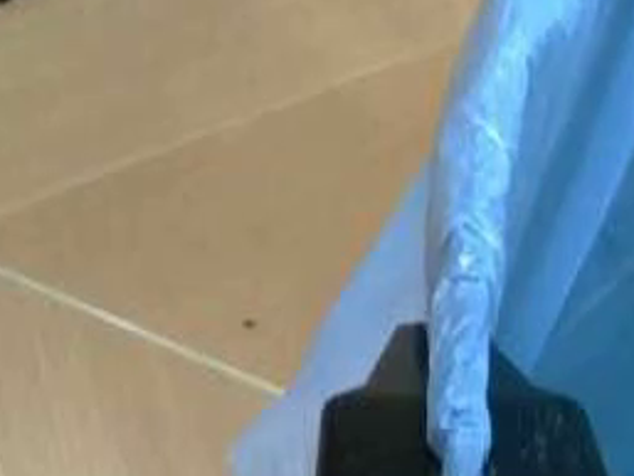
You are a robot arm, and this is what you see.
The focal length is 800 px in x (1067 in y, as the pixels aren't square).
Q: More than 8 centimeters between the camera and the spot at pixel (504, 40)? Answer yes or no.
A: Yes
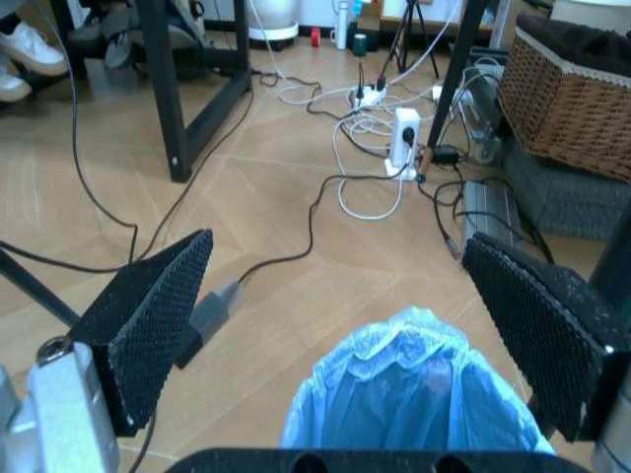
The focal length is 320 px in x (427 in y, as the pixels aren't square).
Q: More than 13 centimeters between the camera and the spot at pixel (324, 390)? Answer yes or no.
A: Yes
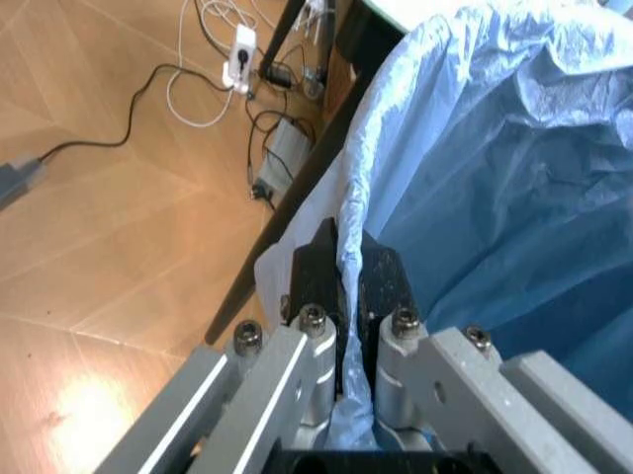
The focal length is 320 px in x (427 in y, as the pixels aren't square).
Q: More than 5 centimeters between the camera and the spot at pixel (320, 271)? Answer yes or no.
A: Yes
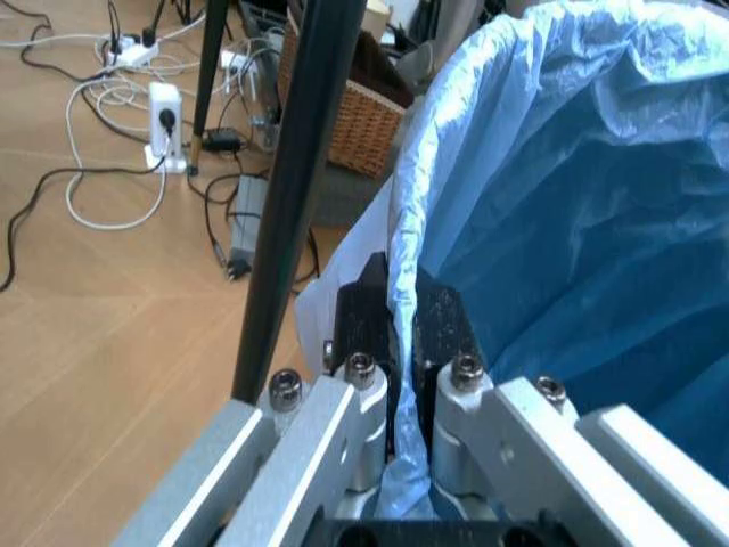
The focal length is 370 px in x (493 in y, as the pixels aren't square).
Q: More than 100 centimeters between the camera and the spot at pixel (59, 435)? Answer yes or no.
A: No
